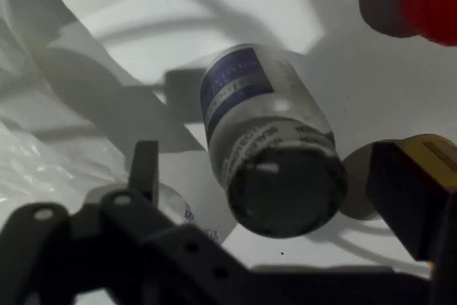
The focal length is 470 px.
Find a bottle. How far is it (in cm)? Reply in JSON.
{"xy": [263, 103], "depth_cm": 16.8}
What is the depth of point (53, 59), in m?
0.22
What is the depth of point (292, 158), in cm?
15.1
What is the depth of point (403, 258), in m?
0.28
